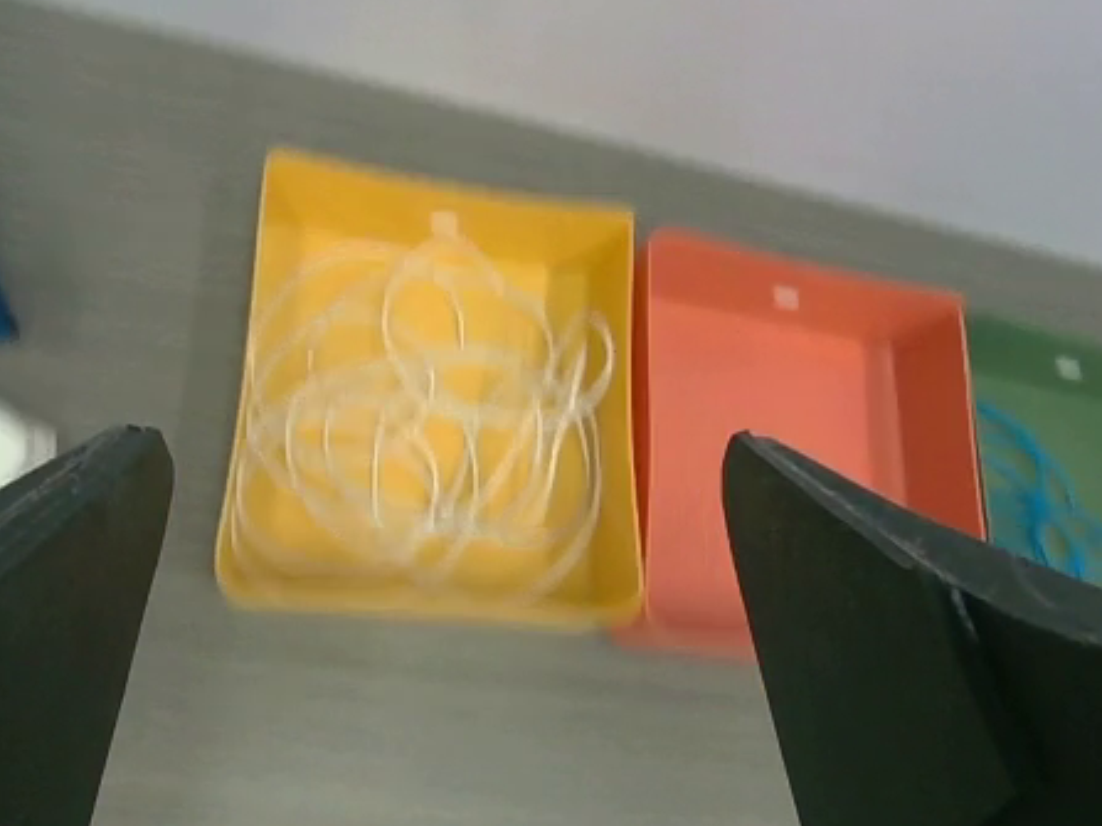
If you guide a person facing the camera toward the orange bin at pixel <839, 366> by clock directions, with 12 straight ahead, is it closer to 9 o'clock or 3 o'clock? 9 o'clock.
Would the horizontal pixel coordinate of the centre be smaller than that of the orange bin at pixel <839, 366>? Yes.
